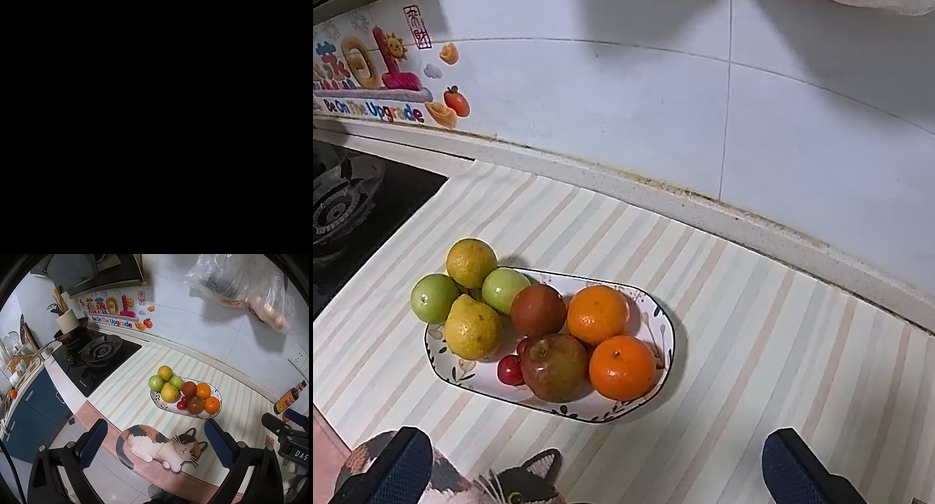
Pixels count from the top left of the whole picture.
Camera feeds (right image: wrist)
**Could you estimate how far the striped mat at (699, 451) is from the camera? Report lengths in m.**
It's 0.34 meters away.

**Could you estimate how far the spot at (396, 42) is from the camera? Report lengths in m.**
It's 0.55 meters away.

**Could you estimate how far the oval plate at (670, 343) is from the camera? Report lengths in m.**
It's 0.39 meters away.

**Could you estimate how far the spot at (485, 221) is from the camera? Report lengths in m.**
It's 0.57 meters away.

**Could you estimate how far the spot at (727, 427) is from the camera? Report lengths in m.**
It's 0.36 meters away.

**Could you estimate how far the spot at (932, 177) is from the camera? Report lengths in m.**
It's 0.31 meters away.

